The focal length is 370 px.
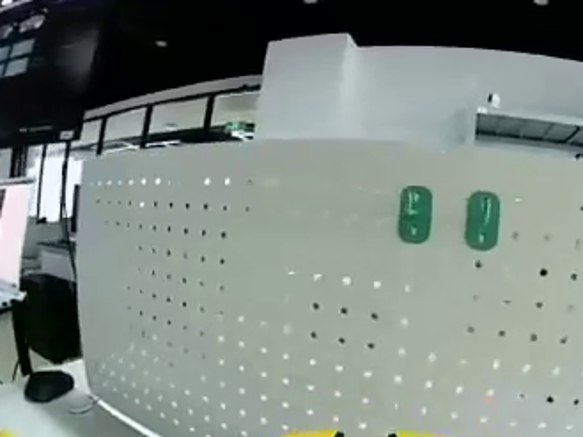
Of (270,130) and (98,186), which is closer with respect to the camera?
(98,186)

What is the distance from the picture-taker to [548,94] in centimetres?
220.6

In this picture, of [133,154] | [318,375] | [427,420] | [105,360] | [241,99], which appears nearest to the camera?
[427,420]

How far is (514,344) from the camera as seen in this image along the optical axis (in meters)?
0.235

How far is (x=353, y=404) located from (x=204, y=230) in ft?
0.715

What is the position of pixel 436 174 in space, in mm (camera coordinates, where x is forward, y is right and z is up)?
(269, 109, 35)

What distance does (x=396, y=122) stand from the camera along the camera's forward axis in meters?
2.707

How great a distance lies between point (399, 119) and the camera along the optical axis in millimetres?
2699

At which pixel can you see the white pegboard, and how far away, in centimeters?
(303, 335), 31.7 centimeters

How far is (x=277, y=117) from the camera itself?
116.58 inches

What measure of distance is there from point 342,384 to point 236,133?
3.916m

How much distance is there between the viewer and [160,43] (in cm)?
339.1

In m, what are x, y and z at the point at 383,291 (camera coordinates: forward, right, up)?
(0.285, 0.072, -0.057)

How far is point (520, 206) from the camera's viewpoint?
0.239 meters

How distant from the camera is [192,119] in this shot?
435.8 centimetres

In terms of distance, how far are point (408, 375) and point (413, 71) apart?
9.401 feet

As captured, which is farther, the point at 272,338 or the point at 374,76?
the point at 374,76

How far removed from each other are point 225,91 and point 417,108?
7.442 feet
